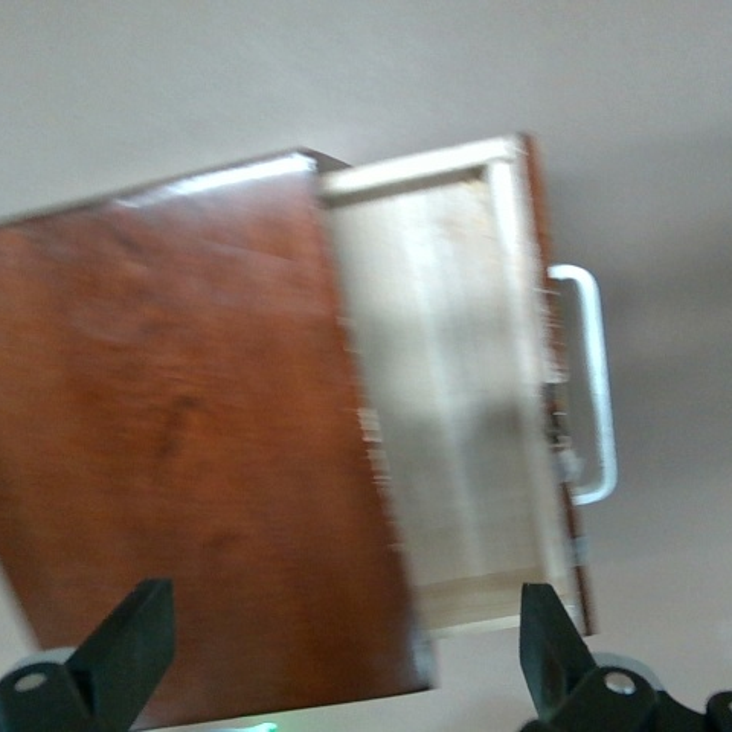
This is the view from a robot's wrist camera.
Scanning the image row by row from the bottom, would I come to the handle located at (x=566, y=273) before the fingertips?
No.

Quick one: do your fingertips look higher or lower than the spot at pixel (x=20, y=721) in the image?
The fingertips are higher in the image.

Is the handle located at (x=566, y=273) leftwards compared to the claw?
no

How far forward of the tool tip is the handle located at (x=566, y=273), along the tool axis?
In the pointing direction, the distance still to close between the jaws and the handle located at (x=566, y=273) is 25.6 centimetres.

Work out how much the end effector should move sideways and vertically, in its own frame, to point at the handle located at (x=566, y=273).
In gripper coordinates, pointing the fingers straight at the handle located at (x=566, y=273) calls for a shift of 13.5 centimetres to the right and 10.9 centimetres up.

